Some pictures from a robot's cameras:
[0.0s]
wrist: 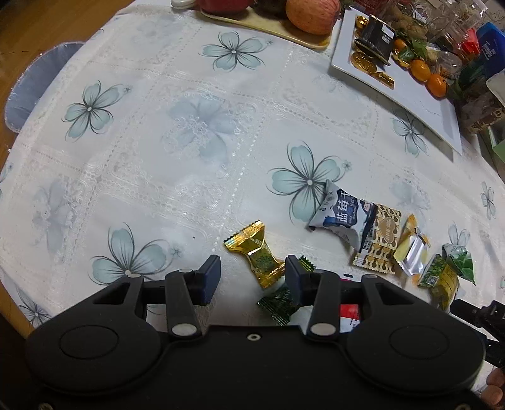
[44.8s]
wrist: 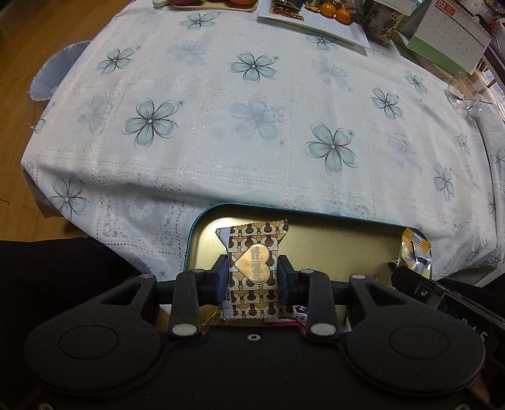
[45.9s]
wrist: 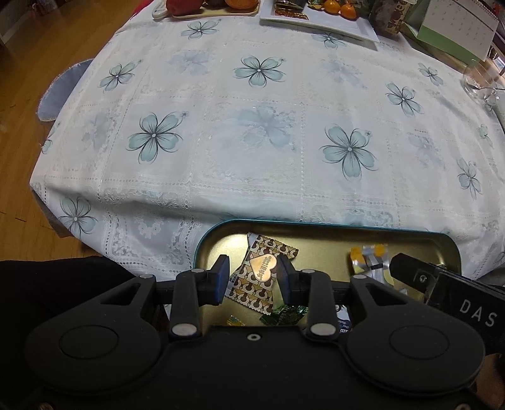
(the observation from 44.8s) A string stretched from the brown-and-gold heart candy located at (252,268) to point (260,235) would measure 23 mm.
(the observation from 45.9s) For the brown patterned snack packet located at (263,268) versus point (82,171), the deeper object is point (82,171).
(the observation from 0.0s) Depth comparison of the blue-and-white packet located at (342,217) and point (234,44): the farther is point (234,44).
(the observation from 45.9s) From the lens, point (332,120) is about 288 mm away.
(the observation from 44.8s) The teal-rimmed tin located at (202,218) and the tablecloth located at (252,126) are 145 mm apart.
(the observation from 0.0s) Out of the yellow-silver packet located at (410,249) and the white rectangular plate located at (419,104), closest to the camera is the yellow-silver packet.
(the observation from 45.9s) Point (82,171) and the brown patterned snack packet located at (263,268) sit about 272 mm from each other.
